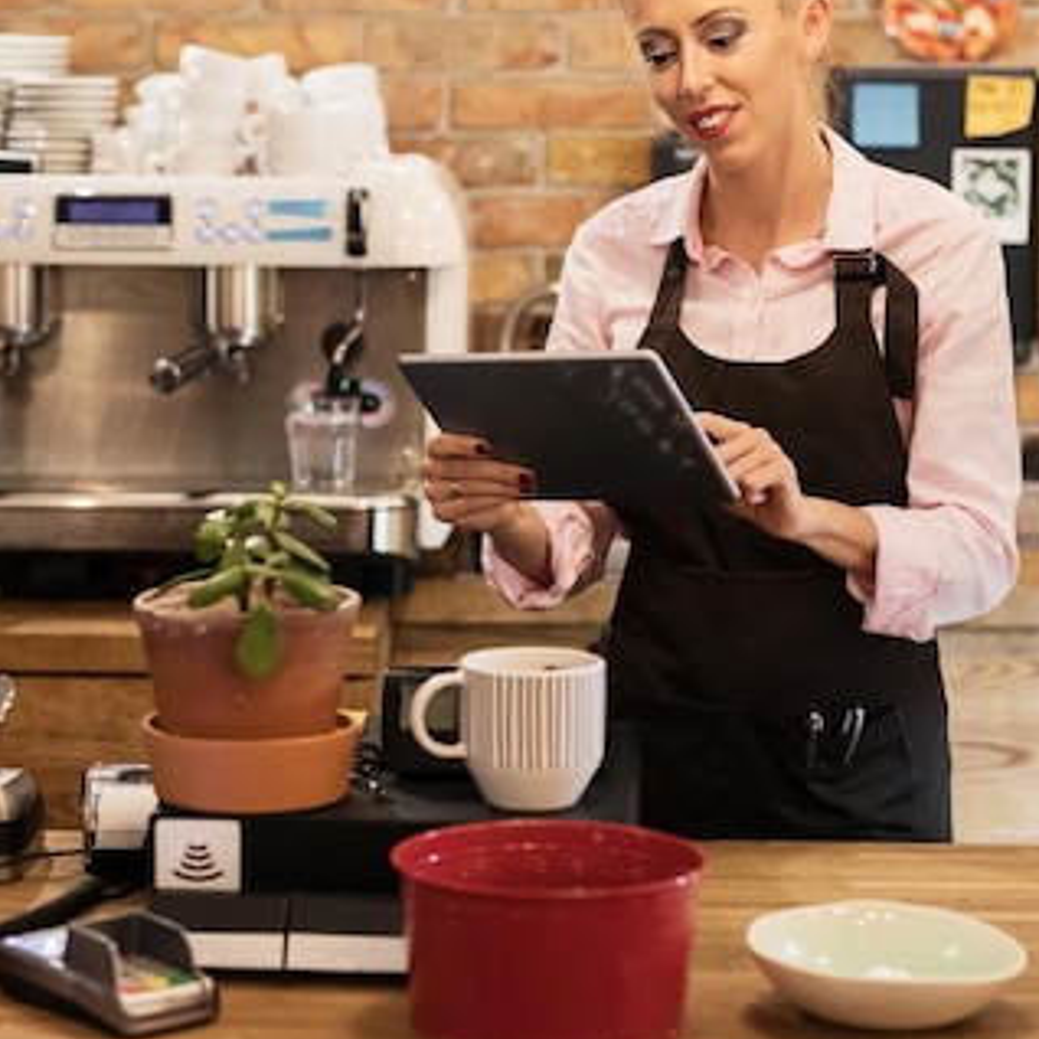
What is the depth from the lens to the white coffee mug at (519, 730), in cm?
207.4
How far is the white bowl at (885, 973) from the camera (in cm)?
194.1
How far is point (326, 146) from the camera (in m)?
3.78
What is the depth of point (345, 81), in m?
3.95
